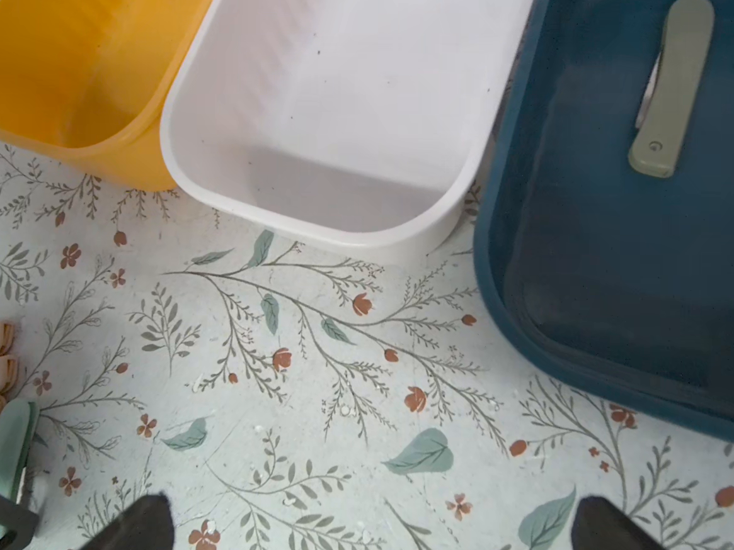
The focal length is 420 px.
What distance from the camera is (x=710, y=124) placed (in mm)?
219

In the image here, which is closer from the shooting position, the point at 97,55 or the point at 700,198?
the point at 700,198

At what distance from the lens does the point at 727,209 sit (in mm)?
206

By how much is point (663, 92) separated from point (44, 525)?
40.8 cm

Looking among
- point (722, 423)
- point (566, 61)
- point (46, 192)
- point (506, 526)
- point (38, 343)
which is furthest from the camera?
point (46, 192)

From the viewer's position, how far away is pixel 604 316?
20.5 centimetres

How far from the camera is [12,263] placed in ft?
1.005

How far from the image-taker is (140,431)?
0.248 meters

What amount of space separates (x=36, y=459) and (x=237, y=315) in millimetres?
148

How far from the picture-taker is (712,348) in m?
0.191

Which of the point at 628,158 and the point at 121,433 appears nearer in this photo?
the point at 628,158

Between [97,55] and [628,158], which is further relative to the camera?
[97,55]

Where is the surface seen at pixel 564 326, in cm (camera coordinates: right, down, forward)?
(9.8, 2.4, 20.8)

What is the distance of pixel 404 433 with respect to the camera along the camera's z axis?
0.214 m

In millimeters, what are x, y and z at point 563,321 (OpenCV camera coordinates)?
(98, 22, 209)

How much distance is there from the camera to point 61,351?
0.276 m

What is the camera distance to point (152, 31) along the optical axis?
13.32 inches

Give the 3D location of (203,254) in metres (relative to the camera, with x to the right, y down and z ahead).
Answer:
(-0.104, -0.012, 0.272)

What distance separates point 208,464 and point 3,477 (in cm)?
12.7

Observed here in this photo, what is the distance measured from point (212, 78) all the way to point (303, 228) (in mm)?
124

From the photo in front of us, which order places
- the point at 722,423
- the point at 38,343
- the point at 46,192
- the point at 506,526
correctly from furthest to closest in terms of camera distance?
the point at 46,192
the point at 38,343
the point at 506,526
the point at 722,423

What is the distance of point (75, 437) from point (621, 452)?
0.982ft

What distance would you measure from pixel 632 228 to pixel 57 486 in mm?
348
